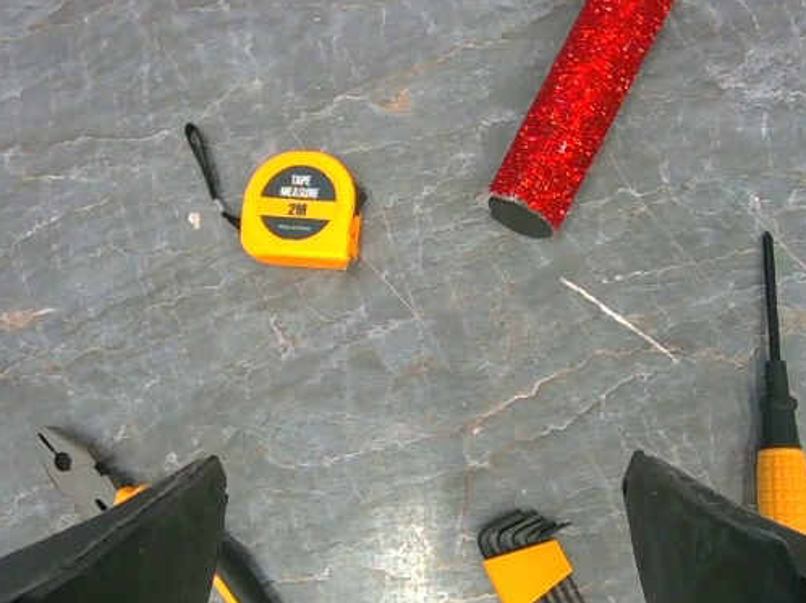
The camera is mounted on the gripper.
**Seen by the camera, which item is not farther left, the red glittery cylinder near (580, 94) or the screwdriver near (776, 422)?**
the screwdriver

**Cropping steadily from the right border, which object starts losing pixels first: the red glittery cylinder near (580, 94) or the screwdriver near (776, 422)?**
the screwdriver

